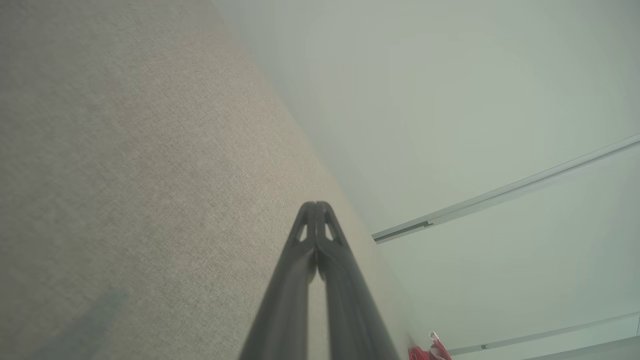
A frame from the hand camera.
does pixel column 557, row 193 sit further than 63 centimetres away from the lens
Yep.
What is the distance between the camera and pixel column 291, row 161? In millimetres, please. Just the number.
373
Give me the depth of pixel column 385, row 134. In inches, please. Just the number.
32.3
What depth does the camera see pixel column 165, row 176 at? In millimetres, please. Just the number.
184
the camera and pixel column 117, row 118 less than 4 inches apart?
Nope.
